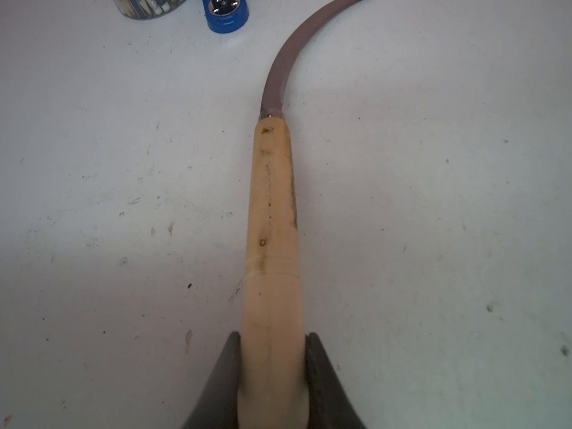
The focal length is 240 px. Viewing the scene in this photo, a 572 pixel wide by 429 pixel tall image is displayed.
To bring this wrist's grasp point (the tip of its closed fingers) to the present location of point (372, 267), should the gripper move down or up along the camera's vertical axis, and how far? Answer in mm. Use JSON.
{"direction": "up", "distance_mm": 22}

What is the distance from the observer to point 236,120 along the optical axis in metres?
0.171

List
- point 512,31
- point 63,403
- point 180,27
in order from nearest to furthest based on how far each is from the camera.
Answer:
point 63,403 < point 512,31 < point 180,27

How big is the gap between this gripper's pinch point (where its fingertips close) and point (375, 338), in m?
0.060

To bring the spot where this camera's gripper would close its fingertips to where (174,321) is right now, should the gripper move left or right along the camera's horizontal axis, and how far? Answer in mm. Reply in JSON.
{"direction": "left", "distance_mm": 57}

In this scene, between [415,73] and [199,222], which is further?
[415,73]

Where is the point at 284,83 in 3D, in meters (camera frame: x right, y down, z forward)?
(-0.002, -0.079, 0.154)

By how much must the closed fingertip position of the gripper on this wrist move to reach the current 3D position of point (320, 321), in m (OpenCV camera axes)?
(0.025, 0.004, 0.034)

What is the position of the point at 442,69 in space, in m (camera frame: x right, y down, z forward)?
(0.106, -0.093, 0.171)

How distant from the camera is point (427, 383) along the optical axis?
0.391 ft

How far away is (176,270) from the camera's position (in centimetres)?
14.2

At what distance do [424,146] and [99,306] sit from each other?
220 mm

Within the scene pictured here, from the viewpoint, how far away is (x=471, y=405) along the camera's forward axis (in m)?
0.116

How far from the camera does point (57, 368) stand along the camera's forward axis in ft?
0.425

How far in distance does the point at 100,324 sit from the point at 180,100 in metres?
0.154

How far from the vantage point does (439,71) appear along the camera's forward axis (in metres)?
0.171

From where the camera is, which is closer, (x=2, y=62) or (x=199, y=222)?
(x=199, y=222)

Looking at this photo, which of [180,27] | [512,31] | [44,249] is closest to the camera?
[44,249]

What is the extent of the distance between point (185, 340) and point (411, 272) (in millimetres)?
128

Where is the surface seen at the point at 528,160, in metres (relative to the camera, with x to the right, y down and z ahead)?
(0.139, -0.029, 0.148)

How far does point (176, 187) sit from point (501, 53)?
237 millimetres

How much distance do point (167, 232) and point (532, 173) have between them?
0.714 feet

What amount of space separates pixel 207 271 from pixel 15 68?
275mm

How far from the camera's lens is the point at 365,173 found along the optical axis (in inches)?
5.99

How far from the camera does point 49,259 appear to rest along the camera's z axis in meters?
0.149

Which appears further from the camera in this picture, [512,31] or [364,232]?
[512,31]

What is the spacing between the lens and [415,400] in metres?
0.117
